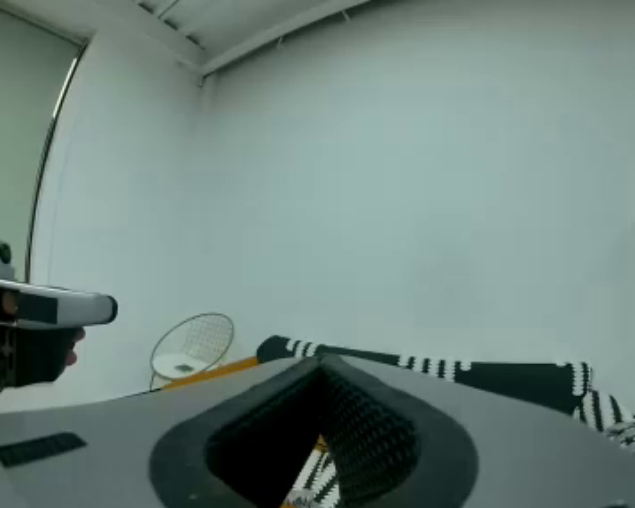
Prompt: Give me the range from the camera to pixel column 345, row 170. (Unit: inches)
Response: About 55.5 inches.

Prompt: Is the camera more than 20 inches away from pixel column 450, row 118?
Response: Yes.

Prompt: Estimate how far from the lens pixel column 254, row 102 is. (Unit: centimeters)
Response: About 181.1 centimeters.

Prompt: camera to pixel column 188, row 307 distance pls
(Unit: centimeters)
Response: About 196.1 centimeters.

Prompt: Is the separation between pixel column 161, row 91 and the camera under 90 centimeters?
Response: No.

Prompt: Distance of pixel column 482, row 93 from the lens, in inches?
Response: About 41.7 inches.

